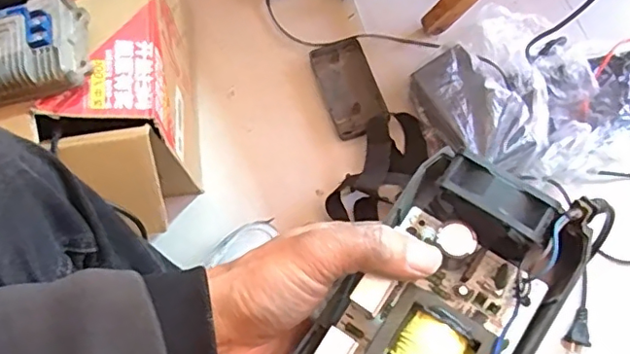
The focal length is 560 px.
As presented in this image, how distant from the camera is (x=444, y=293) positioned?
0.325m

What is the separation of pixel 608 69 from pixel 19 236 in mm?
802

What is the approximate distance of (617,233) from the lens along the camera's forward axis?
0.791 metres

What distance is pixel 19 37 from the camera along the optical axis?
0.506 meters

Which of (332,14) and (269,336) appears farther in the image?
(332,14)

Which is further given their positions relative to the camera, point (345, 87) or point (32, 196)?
point (345, 87)

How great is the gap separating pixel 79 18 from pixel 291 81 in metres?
0.379

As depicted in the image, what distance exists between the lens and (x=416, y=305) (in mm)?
296

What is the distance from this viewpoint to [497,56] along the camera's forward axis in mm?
799

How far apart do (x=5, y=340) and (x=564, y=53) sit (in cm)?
77.2

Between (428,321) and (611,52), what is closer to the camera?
(428,321)

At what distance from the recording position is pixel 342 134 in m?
0.836

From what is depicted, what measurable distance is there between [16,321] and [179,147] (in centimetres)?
44.3

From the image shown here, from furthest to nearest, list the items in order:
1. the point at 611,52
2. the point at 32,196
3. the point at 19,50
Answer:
the point at 611,52
the point at 19,50
the point at 32,196

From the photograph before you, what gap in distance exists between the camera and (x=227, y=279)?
28.6 cm

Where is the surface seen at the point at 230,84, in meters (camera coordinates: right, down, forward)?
(-0.131, -0.144, 0.867)

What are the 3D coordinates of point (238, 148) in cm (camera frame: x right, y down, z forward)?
(-11.8, -4.4, 85.9)

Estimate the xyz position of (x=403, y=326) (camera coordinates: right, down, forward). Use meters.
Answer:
(0.047, 0.079, 0.295)

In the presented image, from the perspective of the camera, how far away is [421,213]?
34.4 centimetres

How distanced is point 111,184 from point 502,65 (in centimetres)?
55.3

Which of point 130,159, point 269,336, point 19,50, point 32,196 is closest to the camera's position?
point 269,336

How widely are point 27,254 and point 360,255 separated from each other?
0.193 meters

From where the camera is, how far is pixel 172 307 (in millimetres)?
285
